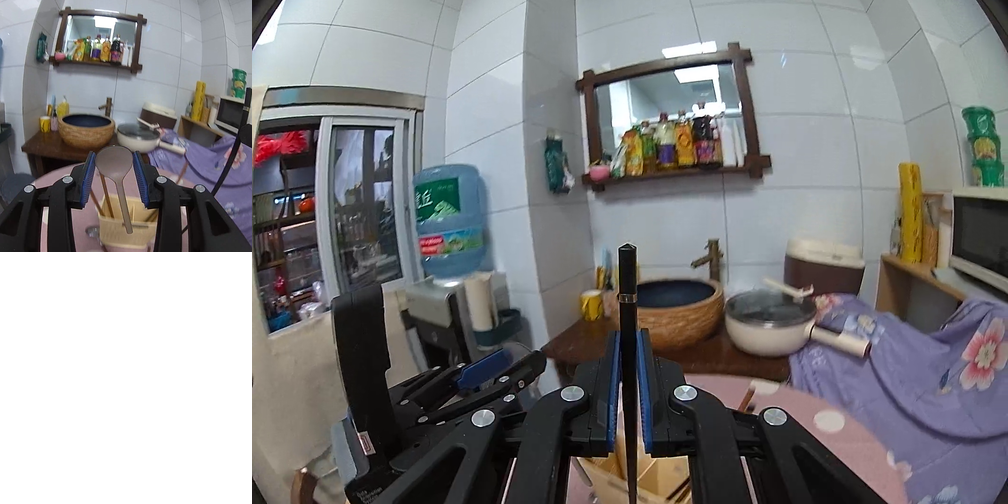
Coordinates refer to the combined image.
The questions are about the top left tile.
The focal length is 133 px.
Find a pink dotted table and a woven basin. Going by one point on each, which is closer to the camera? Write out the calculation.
Pink dotted table: pixel (80, 219), depth ~ 31.9 cm
Woven basin: pixel (87, 129), depth ~ 71.6 cm
Compare the depths: 31.9 < 71.6
Answer: pink dotted table
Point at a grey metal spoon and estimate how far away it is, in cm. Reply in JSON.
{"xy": [115, 164], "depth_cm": 12.6}
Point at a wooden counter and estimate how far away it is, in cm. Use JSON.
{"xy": [44, 144], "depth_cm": 75.4}
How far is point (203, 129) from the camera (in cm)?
109.2
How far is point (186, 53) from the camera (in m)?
1.08
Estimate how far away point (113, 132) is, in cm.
86.8
